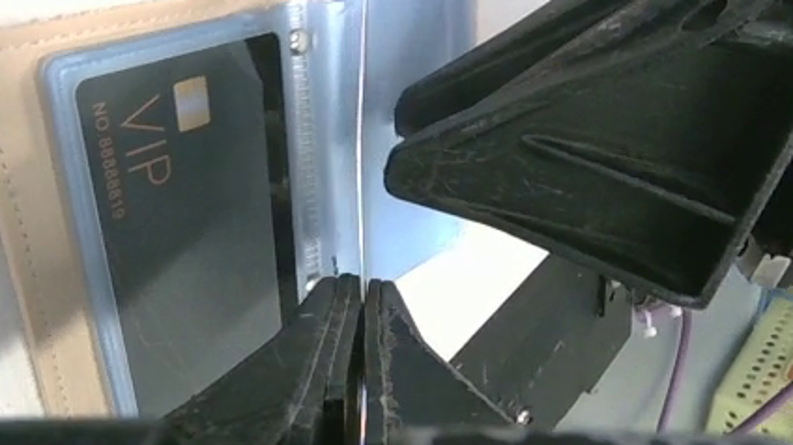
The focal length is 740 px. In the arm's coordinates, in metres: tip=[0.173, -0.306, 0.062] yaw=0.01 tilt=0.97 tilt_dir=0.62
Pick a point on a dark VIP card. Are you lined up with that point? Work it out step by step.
Dark VIP card: pixel (184, 133)
Where the gripper would land if it went straight down: (225, 224)
Error right in the image ≈ -0.009 m
Error up in the image ≈ 0.025 m
Image right, in the arm's axes = (cos(yaw), sin(yaw)) = (cos(0.01), sin(0.01)) = (1.000, 0.010)
Image up, in the arm's axes = (-sin(yaw), cos(yaw)) = (-0.010, 1.000)
Move = error right × image right + error up × image up = -0.009 × (1.000, 0.010) + 0.025 × (-0.010, 1.000) = (-0.009, 0.025) m
Target = tip + move = (0.173, -0.306) + (-0.009, 0.025) = (0.164, -0.281) m
Distance to move = √((-0.009)² + 0.025²) = 0.027 m
Lined up (within 0.02 m)? 0.027 ≥ 0.02, so no
